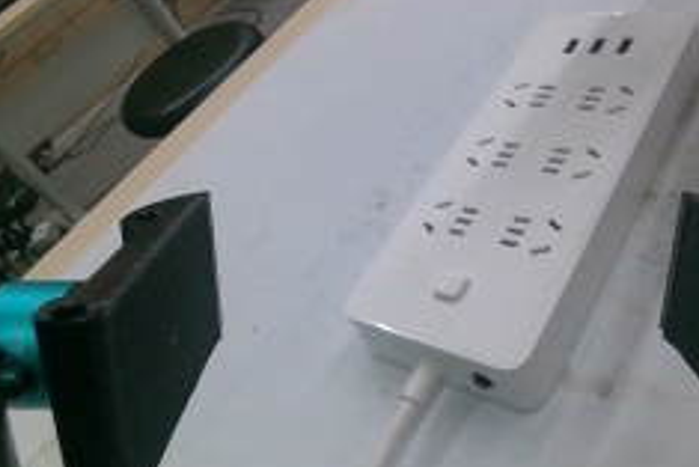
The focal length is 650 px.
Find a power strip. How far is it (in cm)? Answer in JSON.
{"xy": [542, 212], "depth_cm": 26.6}
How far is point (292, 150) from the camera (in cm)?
43.2
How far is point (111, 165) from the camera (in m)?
2.07
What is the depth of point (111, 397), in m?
0.07
